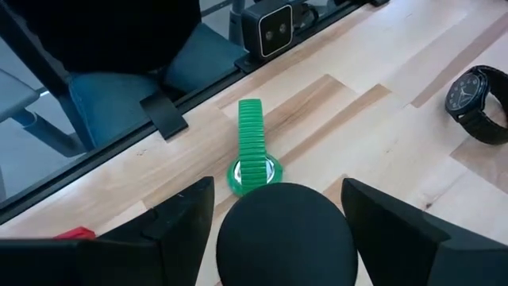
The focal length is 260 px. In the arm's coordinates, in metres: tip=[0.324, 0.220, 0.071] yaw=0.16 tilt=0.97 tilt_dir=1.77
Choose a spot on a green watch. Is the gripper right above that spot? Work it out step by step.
Green watch: pixel (254, 151)
Where the gripper would land: (278, 188)
Offset right in the picture ~ -0.014 m
Offset up in the picture ~ 0.054 m
Picture right, in the arm's axes = (cos(yaw), sin(yaw)) = (cos(0.16), sin(0.16)) = (0.987, 0.159)
Picture up, in the arm's axes = (-sin(yaw), cos(yaw)) = (-0.159, 0.987)
Move = offset right * picture right + offset up * picture up = -0.014 * (0.987, 0.159) + 0.054 * (-0.159, 0.987) = (-0.022, 0.051) m
Goal = tip + move = (0.324, 0.220) + (-0.022, 0.051) = (0.302, 0.271) m
Length of the move = sqrt((-0.022)**2 + 0.051**2) = 0.056 m
Lined up (within 0.02 m)? 0.056 >= 0.02, so no
